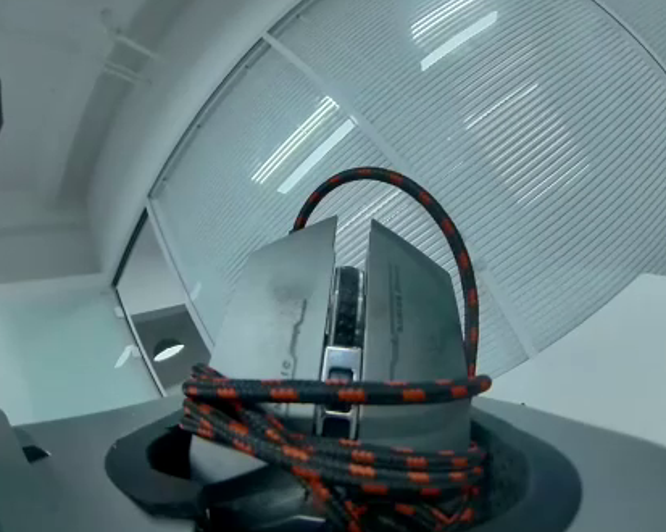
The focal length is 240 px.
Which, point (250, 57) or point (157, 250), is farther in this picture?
point (157, 250)

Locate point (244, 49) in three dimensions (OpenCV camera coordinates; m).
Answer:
(-0.447, -1.114, 0.956)

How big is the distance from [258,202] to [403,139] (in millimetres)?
646

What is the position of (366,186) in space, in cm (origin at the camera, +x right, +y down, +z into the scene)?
(12.2, -28.6, 84.4)

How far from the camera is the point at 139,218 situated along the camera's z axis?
1375mm

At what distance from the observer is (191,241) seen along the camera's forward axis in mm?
1214

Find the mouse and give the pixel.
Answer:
(342, 316)

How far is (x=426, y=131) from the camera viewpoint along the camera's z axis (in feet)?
2.453

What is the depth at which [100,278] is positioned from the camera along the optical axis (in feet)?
5.104

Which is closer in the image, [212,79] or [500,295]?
[500,295]

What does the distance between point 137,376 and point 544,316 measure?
2440mm

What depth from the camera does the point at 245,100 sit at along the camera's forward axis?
103.5cm

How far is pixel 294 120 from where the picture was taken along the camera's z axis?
3.073 feet

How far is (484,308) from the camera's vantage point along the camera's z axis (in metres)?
0.717

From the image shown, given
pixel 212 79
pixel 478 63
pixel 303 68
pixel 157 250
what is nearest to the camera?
pixel 478 63

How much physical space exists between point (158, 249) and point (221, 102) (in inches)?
42.13

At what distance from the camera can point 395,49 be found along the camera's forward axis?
0.755 metres

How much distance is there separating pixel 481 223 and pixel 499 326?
1.118 feet
